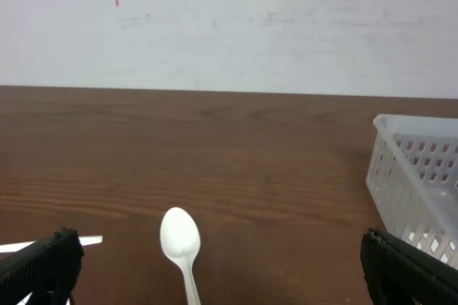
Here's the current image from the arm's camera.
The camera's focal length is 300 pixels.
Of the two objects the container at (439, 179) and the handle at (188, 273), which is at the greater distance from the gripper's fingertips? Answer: The container.
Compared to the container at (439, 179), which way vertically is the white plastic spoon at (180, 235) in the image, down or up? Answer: Down.
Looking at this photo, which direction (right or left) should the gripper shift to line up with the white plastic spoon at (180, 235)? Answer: Left.
